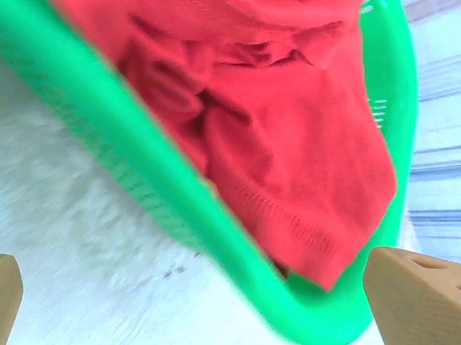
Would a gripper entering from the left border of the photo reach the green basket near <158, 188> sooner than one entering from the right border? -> Yes
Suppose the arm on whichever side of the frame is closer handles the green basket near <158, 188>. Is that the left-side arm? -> Yes
